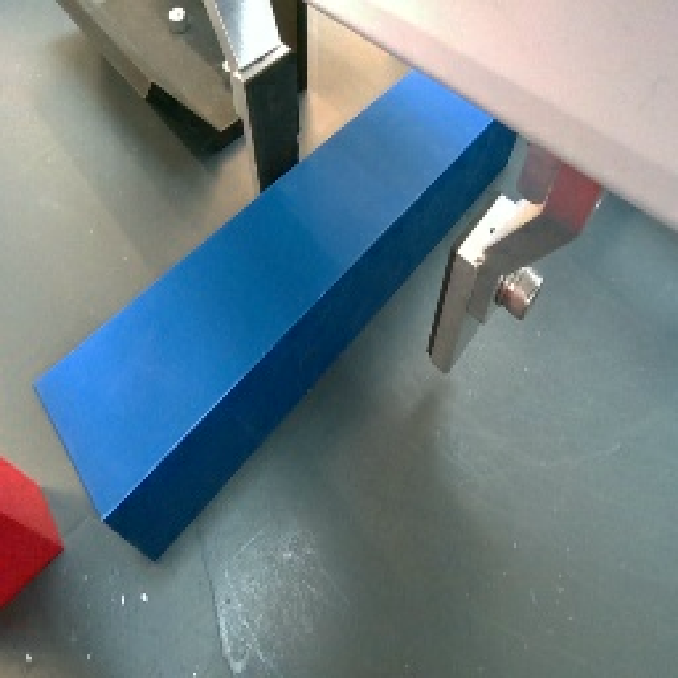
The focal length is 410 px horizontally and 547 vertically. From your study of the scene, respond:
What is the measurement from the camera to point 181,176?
0.629 feet

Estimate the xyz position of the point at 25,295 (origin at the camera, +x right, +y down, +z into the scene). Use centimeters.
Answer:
(-12.1, -1.3, 16.2)

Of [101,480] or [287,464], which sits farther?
[287,464]

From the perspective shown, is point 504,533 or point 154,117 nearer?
point 504,533

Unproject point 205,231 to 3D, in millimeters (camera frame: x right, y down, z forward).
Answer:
(-54, -35, 178)

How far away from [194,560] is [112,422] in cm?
4.3

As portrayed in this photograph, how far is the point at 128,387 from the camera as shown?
10.7 cm

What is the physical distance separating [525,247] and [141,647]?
0.426 ft

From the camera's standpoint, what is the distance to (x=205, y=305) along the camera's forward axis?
4.63 inches

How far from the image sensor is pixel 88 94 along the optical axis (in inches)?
8.47

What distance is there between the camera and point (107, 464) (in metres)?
0.098

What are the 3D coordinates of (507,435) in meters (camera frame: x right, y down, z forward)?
(0.062, 0.025, 0.144)

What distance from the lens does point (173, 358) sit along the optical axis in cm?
11.0

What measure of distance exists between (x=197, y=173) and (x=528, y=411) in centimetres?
16.1

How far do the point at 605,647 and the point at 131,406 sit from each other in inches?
5.57

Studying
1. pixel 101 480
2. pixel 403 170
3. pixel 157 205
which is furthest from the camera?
pixel 157 205

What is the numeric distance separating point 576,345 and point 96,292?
189 mm

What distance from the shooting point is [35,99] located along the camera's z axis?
0.694 feet

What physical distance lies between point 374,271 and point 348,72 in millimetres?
130

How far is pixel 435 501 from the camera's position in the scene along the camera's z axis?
0.134 meters

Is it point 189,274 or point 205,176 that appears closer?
point 189,274

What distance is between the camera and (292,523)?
130 millimetres

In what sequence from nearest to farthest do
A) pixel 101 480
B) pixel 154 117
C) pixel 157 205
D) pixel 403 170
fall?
1. pixel 101 480
2. pixel 403 170
3. pixel 157 205
4. pixel 154 117
